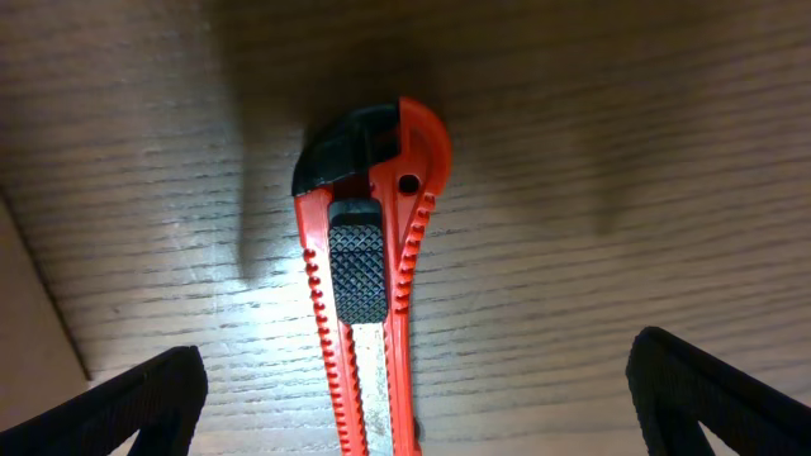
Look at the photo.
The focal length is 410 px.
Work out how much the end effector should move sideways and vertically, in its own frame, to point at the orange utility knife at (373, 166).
0.3 in left and 1.7 in up
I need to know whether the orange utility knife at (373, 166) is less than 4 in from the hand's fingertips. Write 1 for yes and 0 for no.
1
